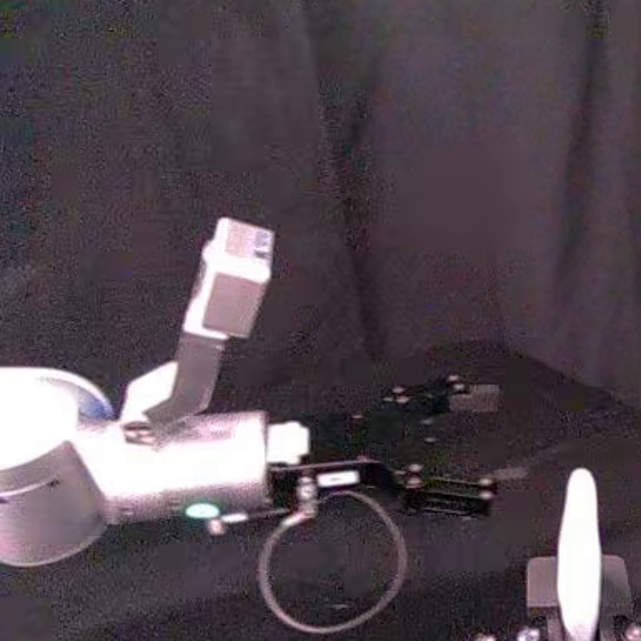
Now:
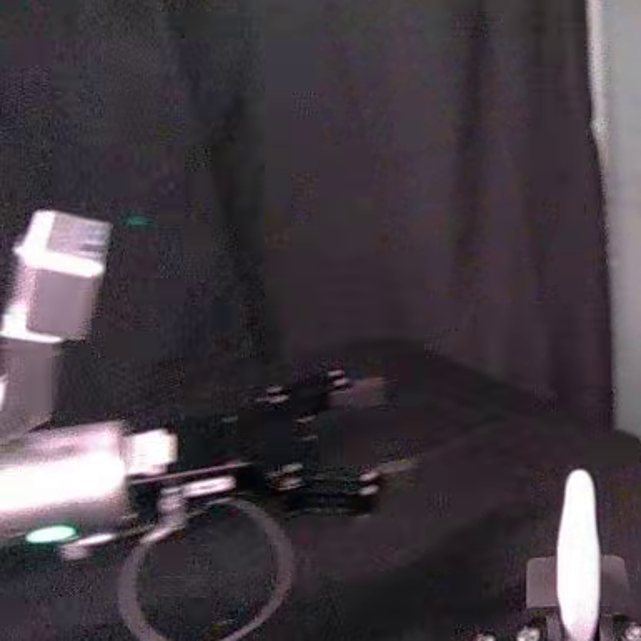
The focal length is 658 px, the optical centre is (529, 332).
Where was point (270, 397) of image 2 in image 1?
[395, 397]
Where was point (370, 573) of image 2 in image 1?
[478, 574]
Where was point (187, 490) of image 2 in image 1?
[319, 480]
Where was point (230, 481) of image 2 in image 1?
[355, 476]
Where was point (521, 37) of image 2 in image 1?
[637, 50]
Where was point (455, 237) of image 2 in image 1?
[559, 246]
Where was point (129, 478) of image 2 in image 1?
[269, 465]
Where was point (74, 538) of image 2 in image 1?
[218, 515]
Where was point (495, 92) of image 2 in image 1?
[607, 104]
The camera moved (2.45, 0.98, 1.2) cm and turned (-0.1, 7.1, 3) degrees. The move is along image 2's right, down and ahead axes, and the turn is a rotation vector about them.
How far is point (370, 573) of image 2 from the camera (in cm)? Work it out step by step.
Same point in image 1: (478, 574)
Lens distortion: small
With the camera's turn undone = (478, 574) rotated by (0.1, -7.1, -3) degrees = (408, 581)
Disparity in x = 408 - 370 = 38 px
Pixels from centre = 408 - 529 = -121 px
Depth = (focal length × move right - pixels from centre × move ahead) / disparity = (658 × 2.45 - (-121) × 1.2) / 38 = (1612.1 - (-145.2)) / 38 = 1757.3 / 38 = 46.2 cm
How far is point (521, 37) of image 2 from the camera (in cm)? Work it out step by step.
Same point in image 1: (637, 50)
Lens distortion: small
With the camera's turn undone = (637, 50) rotated by (0.1, -7.1, -3) degrees = (540, 49)
Disparity in x = 540 - 521 = 19 px
Pixels from centre = 540 - 529 = 11 px
Depth = (focal length × move right - pixels from centre × move ahead) / disparity = (658 × 2.45 - 11 × 1.2) / 19 = (1612.1 - 13.2) / 19 = 1598.9 / 19 = 84.2 cm
